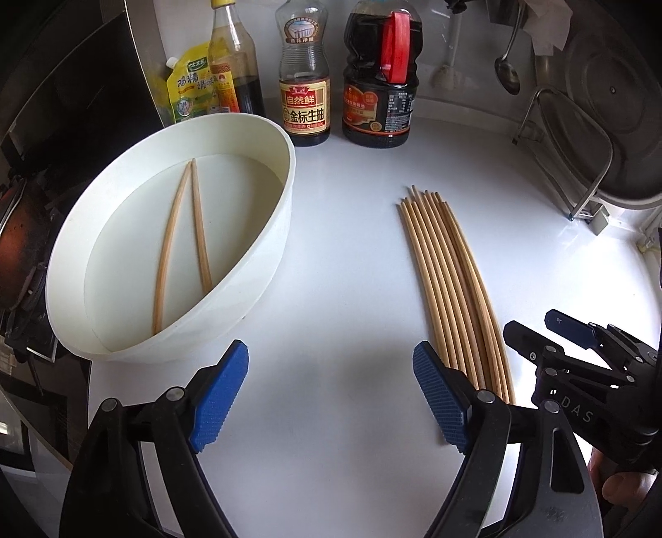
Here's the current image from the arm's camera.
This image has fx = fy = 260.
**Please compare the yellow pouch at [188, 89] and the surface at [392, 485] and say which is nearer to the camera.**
surface at [392, 485]

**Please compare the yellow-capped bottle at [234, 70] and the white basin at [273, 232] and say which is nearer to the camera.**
white basin

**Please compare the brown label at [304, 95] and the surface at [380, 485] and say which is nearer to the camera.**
surface at [380, 485]

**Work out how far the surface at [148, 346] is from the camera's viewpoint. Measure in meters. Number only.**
0.108

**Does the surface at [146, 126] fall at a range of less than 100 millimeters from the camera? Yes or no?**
No

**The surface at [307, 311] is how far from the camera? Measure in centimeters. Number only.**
20.5

